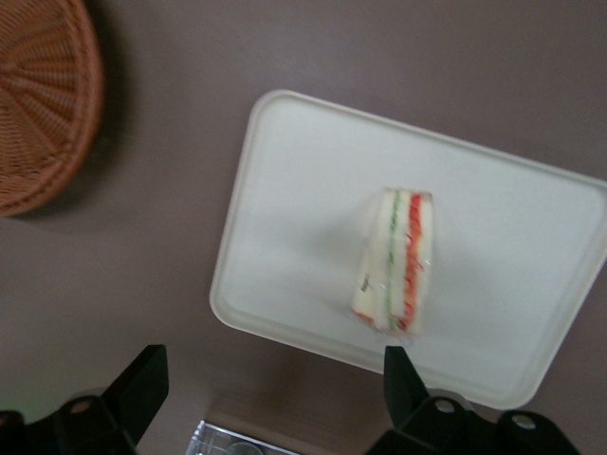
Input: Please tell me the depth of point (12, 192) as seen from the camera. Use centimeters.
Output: 39 cm
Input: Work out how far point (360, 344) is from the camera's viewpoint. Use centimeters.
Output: 42 cm
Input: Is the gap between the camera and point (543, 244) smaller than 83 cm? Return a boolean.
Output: true
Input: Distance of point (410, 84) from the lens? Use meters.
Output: 0.35 m
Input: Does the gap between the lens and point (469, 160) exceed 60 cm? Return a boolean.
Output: false
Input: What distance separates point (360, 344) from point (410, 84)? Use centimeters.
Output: 28 cm
